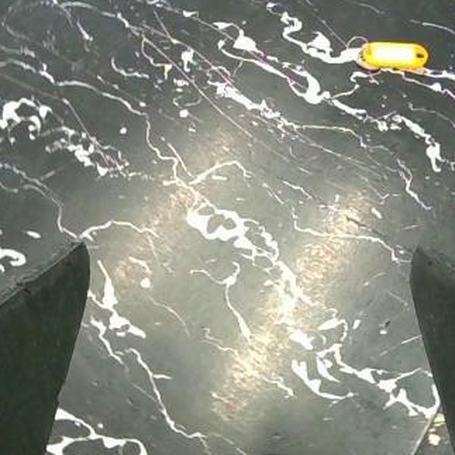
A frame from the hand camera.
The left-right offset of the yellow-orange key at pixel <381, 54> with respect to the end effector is 99 millimetres right.
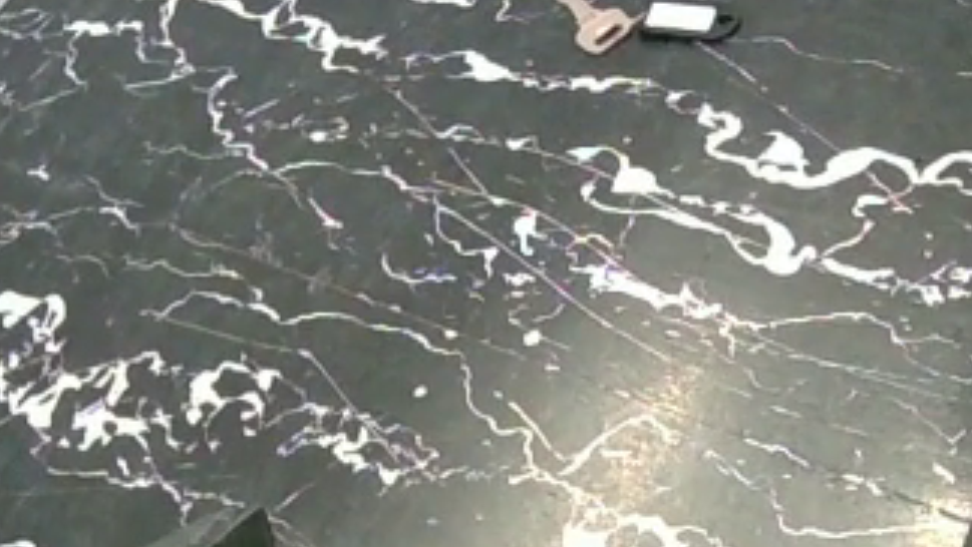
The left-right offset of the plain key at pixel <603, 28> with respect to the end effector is 12 millimetres left.
